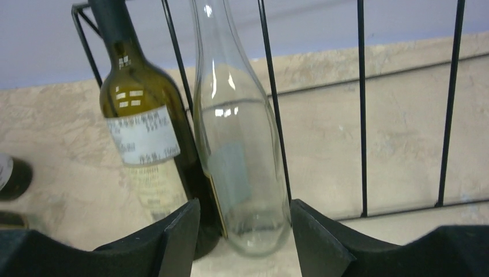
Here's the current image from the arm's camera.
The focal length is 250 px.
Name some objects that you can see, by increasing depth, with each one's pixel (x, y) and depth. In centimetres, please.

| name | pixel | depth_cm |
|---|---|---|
| green wine bottle | [142, 108] | 21.3 |
| clear glass bottle | [237, 143] | 23.0 |
| green wine bottle | [16, 176] | 38.3 |

